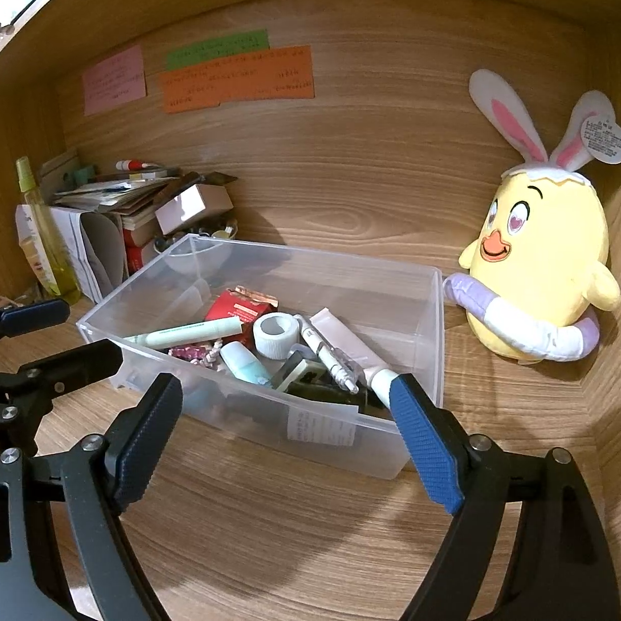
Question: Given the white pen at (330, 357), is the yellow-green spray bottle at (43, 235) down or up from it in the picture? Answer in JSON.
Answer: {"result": "up"}

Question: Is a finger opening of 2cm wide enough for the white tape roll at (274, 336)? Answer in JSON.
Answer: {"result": false}

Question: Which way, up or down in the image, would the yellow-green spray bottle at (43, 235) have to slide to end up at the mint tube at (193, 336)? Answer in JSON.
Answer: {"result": "down"}

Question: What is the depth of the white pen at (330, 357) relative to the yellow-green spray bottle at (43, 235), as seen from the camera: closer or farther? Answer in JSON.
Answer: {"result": "closer"}

